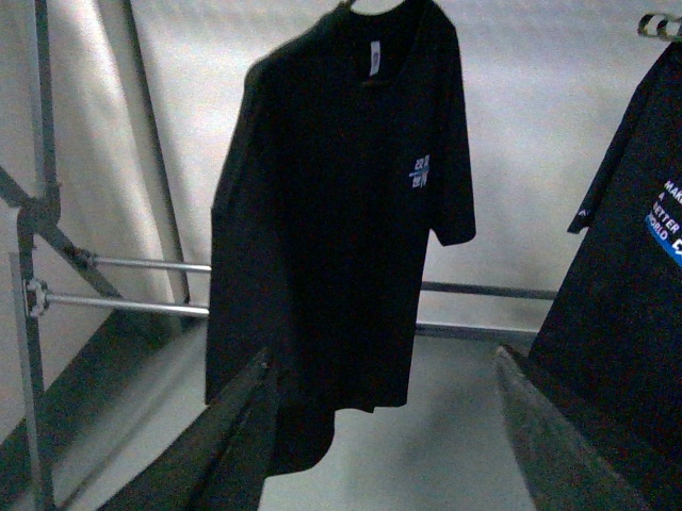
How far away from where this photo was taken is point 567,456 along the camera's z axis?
0.073 m

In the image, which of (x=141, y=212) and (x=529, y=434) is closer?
(x=529, y=434)

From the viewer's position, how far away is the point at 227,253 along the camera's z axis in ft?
1.088

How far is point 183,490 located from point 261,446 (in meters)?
0.029

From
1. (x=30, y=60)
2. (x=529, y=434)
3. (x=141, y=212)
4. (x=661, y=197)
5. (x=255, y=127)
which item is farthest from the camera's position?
(x=141, y=212)

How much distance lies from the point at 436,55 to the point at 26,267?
98.4cm

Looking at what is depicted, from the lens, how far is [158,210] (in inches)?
57.10

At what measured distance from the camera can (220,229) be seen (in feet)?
1.056

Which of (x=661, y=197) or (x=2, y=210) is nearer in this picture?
(x=661, y=197)

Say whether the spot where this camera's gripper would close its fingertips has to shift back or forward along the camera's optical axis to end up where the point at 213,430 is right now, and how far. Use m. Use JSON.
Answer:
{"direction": "back", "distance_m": 0.028}

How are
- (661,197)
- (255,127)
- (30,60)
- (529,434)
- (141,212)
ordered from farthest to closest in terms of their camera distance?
(141,212)
(30,60)
(661,197)
(255,127)
(529,434)

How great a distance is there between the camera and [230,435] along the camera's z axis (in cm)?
7.2

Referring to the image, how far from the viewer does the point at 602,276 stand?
2.372 ft

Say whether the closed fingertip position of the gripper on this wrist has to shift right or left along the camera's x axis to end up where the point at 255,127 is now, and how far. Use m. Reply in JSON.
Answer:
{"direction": "left", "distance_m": 0.071}

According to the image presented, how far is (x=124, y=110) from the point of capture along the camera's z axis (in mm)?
1231

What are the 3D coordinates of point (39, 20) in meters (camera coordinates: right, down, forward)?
(-0.642, -0.512, 0.896)

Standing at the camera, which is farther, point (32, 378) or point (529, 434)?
point (32, 378)

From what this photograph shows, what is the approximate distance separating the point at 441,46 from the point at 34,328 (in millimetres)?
1074

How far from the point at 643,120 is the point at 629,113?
0.073 ft

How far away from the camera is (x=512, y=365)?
9.1 cm

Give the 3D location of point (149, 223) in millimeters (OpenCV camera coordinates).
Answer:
(-658, -130, 1451)

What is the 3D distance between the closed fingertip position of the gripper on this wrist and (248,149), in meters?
0.247

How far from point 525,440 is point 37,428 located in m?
1.325

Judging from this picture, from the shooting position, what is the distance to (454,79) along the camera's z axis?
567 millimetres

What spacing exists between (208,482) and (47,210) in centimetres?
116.6

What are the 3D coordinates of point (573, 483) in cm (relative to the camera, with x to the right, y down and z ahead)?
(4.0, 3.8, 7.2)

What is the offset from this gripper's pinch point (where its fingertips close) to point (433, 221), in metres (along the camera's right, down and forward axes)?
(0.147, -0.088, 0.620)
